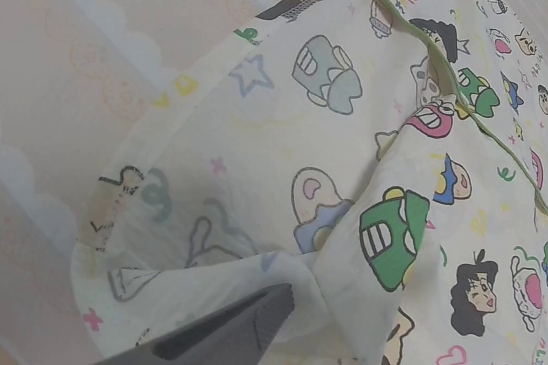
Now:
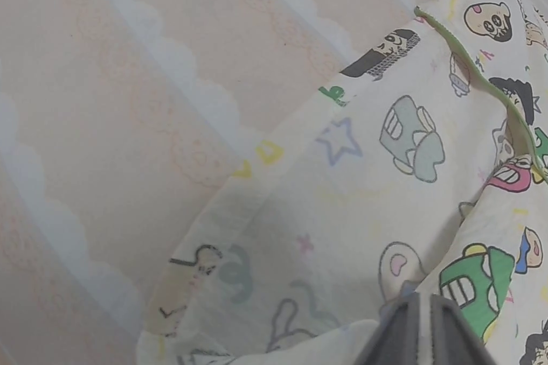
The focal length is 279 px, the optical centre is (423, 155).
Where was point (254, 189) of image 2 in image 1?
[171, 119]
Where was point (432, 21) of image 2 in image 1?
out of view
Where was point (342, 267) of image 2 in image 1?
[254, 188]
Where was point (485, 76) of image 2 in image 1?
[405, 18]
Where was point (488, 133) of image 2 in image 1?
[407, 69]
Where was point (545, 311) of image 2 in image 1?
[477, 243]
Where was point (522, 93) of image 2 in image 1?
[444, 33]
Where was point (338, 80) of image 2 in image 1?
[252, 23]
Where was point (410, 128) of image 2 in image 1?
[325, 65]
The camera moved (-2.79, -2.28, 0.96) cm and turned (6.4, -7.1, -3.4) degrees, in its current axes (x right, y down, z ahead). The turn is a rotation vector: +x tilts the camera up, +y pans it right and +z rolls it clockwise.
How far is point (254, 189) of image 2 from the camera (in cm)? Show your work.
Match in image 1: (171, 119)
Lens distortion: too large to triangulate
Depth: about 9.6 cm
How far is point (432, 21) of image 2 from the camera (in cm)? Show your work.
Match in image 1: out of view, so can't triangulate
Depth: about 19.4 cm
